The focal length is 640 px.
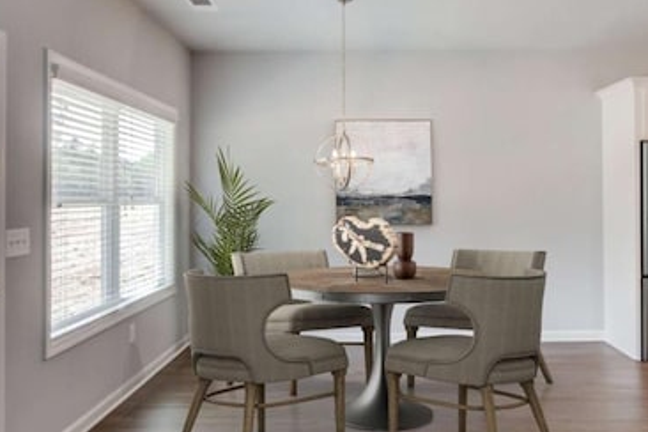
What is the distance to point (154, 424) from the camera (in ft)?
12.4

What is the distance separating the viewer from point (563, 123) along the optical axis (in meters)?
5.50

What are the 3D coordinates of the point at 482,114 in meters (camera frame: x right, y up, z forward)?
(1.42, 0.91, 5.57)

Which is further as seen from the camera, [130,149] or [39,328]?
[130,149]

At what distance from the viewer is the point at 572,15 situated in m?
4.41

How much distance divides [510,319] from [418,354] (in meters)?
0.50

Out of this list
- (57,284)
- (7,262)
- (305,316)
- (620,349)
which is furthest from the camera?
(620,349)

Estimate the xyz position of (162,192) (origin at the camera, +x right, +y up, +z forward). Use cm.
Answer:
(-127, 20, 518)

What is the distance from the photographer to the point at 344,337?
577 centimetres

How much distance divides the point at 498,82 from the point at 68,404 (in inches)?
164

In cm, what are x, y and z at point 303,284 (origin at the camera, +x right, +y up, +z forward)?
(-10, -36, 349)

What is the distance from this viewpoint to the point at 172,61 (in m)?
5.22

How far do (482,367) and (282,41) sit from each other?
3342 millimetres

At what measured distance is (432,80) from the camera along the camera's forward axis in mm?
5596

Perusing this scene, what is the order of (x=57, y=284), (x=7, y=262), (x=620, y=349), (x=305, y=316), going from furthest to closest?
(x=620, y=349) > (x=305, y=316) > (x=57, y=284) > (x=7, y=262)

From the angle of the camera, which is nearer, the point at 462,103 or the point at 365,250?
the point at 365,250

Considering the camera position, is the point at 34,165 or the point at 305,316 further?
the point at 305,316

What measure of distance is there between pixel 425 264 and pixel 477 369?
2594mm

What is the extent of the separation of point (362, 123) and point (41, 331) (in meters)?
3.25

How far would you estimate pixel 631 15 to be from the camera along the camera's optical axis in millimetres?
4391

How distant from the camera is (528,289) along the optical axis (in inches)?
119

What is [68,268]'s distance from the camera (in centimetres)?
361

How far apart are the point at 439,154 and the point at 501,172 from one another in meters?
0.58
